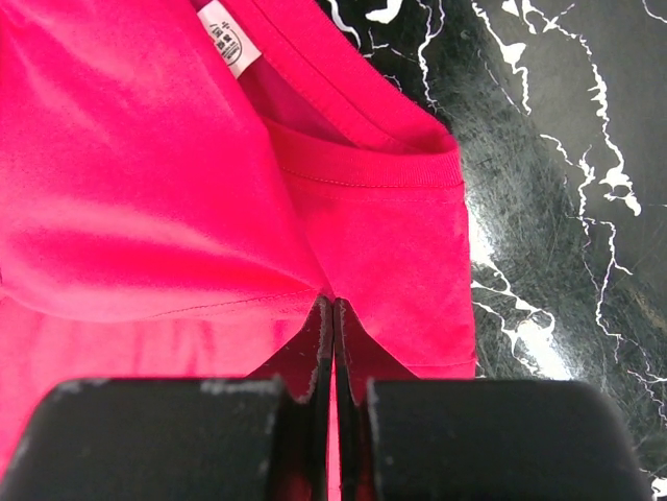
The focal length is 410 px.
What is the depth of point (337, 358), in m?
0.094
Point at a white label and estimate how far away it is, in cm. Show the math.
Position in the image: (221, 31)
Endpoints: (216, 46), (239, 27)
Size in pixels = √((239 - 216)² + (46 - 27)²) = 30 px
Actual size ≈ 1.2 cm
Distance from the camera = focal length × actual size / size in pixels = 410 × 1.2 / 30 = 16.4 cm
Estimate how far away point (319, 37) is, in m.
0.156
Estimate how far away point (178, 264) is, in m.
0.172
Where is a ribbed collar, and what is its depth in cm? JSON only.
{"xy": [344, 104], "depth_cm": 16.6}
